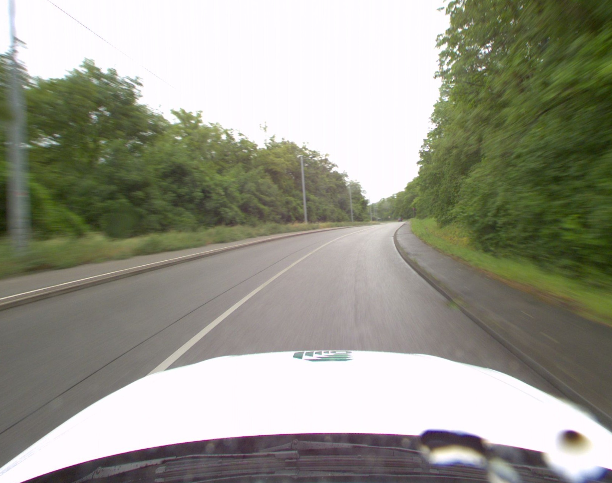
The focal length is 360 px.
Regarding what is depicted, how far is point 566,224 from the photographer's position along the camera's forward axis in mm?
7622

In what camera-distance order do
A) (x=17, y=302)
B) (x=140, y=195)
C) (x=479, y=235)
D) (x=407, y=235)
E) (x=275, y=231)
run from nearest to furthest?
1. (x=17, y=302)
2. (x=479, y=235)
3. (x=140, y=195)
4. (x=407, y=235)
5. (x=275, y=231)

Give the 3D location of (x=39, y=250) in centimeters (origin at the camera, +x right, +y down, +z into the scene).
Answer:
(-763, 21, 1061)

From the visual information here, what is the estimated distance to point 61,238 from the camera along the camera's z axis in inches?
607

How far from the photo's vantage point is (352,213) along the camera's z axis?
77.8 m

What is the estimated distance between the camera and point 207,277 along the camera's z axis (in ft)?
30.3

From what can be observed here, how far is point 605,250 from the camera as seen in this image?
6.82 meters

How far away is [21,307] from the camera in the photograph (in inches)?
255

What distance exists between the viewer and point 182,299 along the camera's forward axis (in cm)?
698

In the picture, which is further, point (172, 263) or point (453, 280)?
point (172, 263)

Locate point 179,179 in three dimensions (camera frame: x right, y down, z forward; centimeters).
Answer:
(-906, -448, 2583)

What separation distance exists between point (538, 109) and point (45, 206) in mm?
15512

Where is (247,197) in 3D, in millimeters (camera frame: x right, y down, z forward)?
(-5244, -3918, 32237)

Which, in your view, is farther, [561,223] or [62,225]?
[62,225]

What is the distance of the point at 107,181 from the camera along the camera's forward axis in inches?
767

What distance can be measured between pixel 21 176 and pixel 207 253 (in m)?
6.21

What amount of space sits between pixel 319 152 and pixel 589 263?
70.9m

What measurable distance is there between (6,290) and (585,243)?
12016 mm

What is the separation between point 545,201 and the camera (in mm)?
8267

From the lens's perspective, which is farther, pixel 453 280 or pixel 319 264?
pixel 319 264

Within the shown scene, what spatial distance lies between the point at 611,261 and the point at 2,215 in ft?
61.0

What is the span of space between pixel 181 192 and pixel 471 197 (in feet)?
63.4

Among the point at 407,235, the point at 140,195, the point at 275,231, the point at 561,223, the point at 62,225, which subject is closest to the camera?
the point at 561,223
